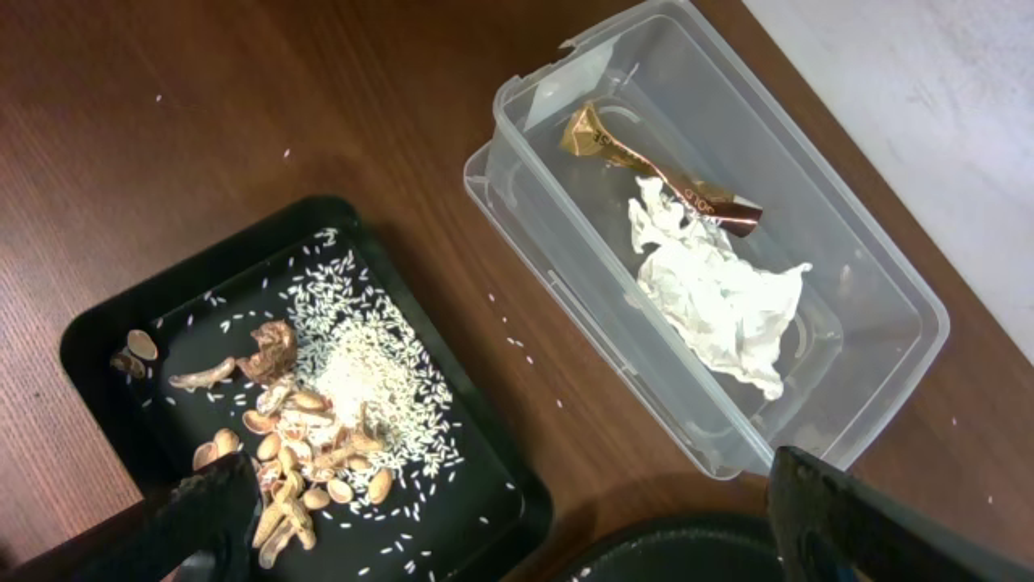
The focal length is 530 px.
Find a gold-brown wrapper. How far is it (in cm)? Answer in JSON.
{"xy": [587, 139], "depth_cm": 42.5}
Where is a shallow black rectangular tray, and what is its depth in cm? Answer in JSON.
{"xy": [243, 272], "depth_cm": 35.9}
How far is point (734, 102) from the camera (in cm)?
40.0
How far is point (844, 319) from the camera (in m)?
0.436
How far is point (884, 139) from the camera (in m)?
0.510
